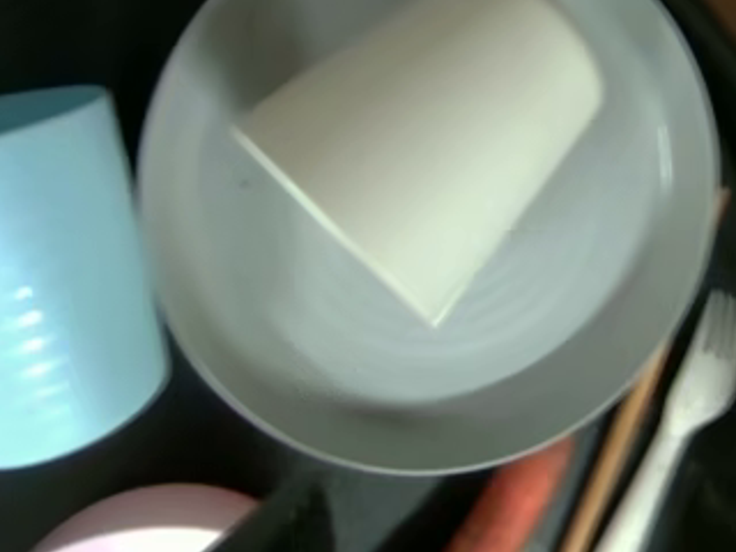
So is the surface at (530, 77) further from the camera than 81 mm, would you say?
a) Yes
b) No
a
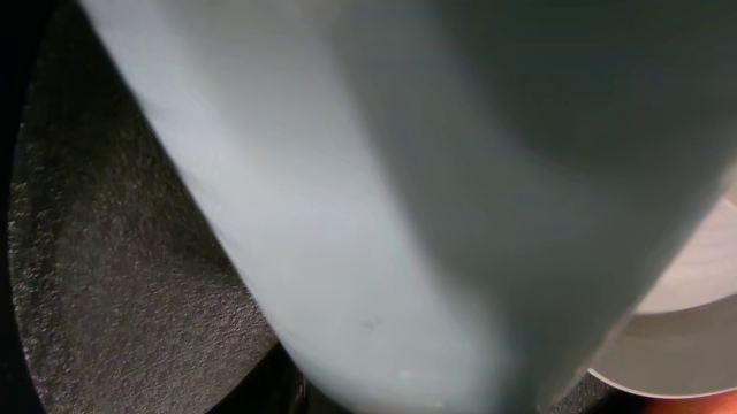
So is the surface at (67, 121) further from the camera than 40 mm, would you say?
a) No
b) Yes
b
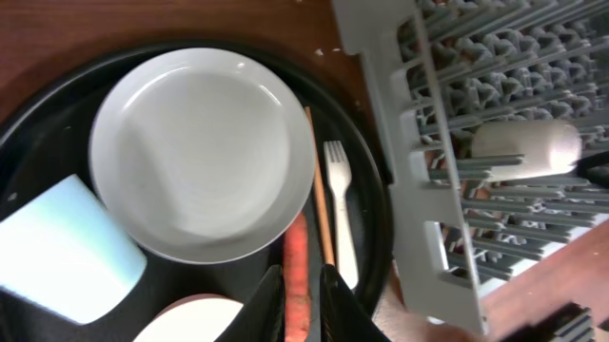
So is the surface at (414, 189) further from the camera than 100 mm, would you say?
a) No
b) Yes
b
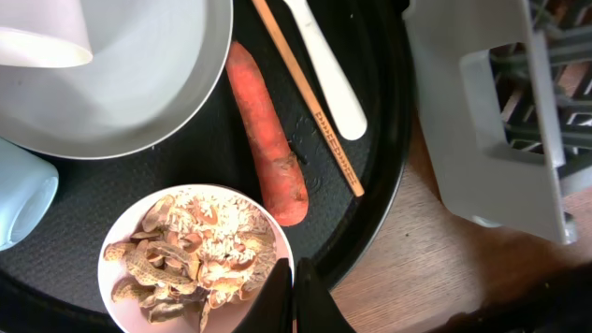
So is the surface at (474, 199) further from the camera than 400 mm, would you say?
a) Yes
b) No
b
